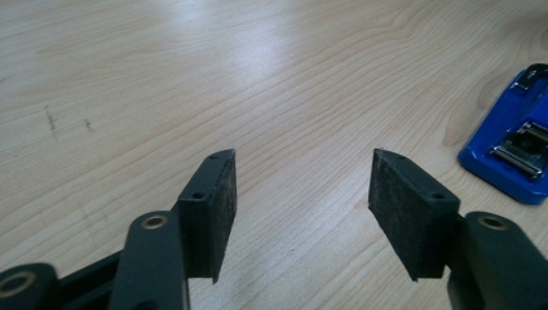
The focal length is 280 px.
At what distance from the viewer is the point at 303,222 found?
0.16 m

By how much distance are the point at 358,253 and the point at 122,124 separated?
0.18 m

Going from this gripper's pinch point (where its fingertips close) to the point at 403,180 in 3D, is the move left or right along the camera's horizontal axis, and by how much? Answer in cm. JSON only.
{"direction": "right", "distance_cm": 2.8}

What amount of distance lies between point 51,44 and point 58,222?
7.69 inches

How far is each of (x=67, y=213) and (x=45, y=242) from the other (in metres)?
0.02

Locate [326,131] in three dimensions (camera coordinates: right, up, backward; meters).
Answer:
(0.037, 0.017, -0.198)

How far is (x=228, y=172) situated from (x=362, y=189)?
0.10m

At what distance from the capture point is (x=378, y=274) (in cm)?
14.0

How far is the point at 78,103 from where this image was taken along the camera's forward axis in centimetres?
21.1

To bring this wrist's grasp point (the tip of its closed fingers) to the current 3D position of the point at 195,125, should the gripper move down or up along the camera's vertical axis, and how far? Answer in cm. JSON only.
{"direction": "up", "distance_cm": 2.8}

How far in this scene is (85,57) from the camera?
0.811 feet

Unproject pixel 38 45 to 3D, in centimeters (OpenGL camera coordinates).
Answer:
(-21.8, 10.1, -25.7)

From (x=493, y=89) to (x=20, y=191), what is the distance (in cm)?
34.4

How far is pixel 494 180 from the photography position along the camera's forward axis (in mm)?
168

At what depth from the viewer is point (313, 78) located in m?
0.23

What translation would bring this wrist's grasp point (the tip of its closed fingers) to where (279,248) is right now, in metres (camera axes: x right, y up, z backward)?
(-0.007, -0.042, -0.034)

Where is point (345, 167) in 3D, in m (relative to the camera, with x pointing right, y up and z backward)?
(0.046, -0.008, -0.179)

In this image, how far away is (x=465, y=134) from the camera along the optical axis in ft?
0.65

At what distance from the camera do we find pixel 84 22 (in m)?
0.28

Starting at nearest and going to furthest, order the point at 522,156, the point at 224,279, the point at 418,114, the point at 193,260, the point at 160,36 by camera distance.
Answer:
the point at 193,260 → the point at 224,279 → the point at 522,156 → the point at 418,114 → the point at 160,36

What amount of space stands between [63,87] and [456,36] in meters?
0.36

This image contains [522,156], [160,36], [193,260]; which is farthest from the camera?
[160,36]

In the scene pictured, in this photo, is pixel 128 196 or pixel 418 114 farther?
pixel 418 114

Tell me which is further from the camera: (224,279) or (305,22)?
(305,22)

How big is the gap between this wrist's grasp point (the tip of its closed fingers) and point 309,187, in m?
0.06

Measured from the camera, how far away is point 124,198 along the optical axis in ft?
0.54
